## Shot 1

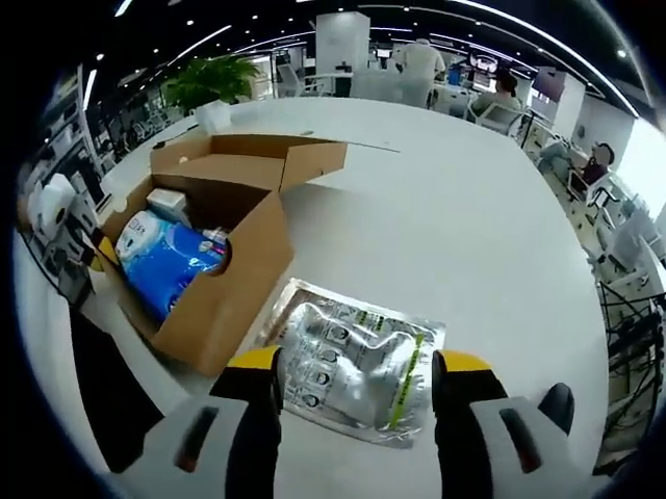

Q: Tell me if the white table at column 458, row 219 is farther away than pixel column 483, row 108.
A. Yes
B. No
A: B.
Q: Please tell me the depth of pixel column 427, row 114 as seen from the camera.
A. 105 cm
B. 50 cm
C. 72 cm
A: C.
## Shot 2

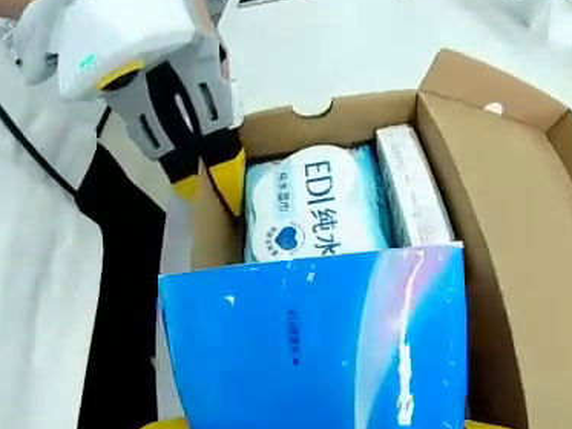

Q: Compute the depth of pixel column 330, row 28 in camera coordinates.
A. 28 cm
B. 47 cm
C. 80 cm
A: B.
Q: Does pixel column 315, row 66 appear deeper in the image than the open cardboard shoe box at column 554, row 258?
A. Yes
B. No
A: A.
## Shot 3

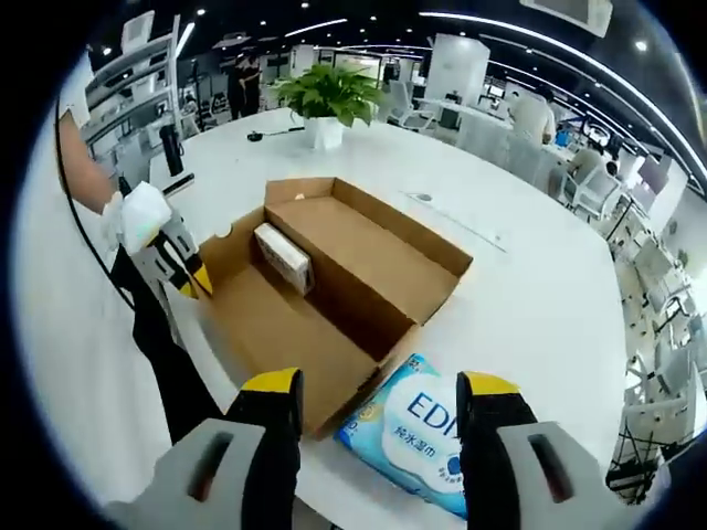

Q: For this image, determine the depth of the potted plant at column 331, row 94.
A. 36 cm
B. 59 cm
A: B.
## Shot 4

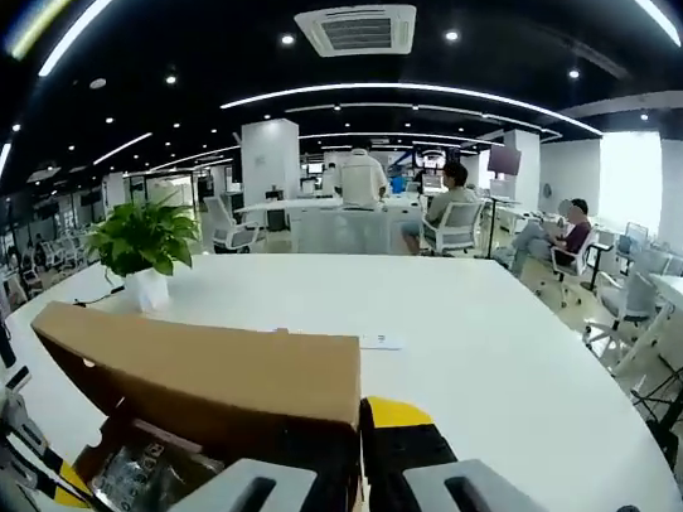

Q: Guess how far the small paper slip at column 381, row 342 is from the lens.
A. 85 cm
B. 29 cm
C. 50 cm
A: C.
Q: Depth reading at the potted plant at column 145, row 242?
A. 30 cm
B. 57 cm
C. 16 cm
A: B.
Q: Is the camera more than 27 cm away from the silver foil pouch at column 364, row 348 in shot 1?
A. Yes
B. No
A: B.
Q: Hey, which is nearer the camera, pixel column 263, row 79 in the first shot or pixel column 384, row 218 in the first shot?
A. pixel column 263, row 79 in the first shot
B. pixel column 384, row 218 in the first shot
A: B.
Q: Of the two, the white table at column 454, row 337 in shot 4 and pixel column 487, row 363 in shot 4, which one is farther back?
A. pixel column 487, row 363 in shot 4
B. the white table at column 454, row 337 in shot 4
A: B.
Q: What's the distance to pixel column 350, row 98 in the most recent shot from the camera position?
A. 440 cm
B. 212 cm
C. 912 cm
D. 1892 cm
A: A.
